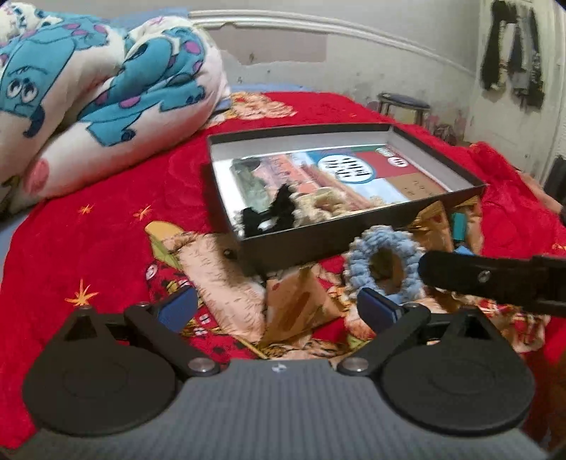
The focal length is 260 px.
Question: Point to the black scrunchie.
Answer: x=271, y=216

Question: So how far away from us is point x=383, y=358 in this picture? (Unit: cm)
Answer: 6.2

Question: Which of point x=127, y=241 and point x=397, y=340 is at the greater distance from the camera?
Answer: point x=127, y=241

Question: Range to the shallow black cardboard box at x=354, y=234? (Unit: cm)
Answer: 21.8

